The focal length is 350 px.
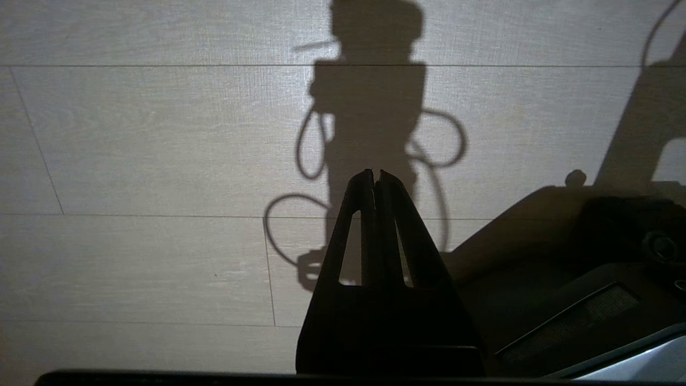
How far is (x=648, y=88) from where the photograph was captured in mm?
402

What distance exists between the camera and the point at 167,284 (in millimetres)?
536

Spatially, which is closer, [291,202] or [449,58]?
[449,58]

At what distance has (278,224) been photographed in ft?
1.598

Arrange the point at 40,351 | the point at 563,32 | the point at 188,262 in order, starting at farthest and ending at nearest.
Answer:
the point at 40,351 > the point at 188,262 > the point at 563,32

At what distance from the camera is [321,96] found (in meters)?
0.416

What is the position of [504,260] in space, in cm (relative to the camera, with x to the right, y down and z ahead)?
(23.1, 9.2, 50.0)

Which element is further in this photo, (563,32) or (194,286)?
(194,286)

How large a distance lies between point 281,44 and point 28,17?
0.284 metres

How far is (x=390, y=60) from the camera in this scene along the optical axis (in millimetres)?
398

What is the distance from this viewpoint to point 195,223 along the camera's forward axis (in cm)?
49.0

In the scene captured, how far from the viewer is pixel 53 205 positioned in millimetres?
486

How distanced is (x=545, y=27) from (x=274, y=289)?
1.600ft

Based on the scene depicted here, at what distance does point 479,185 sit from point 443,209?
55mm

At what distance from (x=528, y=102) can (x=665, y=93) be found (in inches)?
6.14

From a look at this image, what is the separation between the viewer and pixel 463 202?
46.6cm

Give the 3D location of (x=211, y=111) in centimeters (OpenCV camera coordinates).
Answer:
(-16.1, -10.5, 42.6)

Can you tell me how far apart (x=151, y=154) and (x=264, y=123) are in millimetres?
157

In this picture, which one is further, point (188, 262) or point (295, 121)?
point (188, 262)

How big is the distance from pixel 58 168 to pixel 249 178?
0.258 metres

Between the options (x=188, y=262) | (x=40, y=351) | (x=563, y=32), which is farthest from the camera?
(x=40, y=351)

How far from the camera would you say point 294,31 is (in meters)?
0.388

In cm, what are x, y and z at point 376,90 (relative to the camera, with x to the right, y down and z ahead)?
(3.9, -12.6, 41.2)
